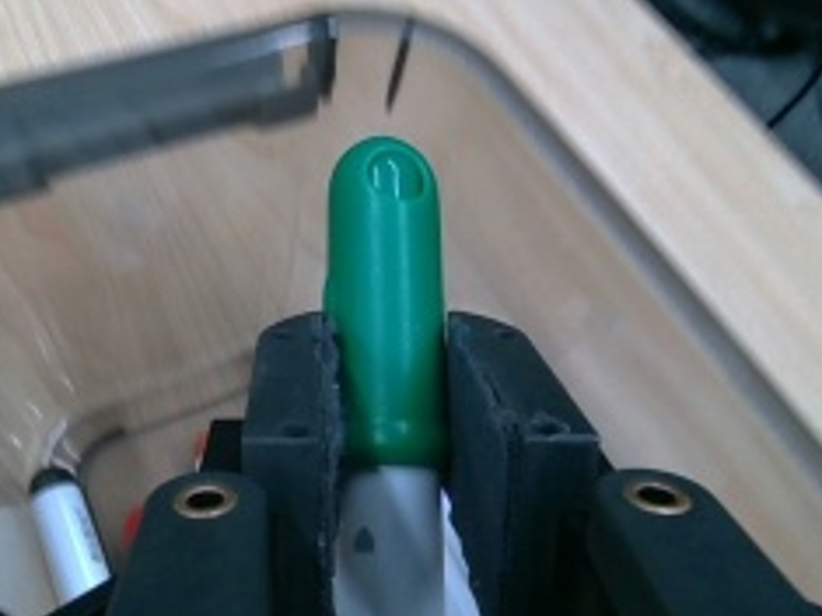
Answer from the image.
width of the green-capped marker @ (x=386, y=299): 0.018 m
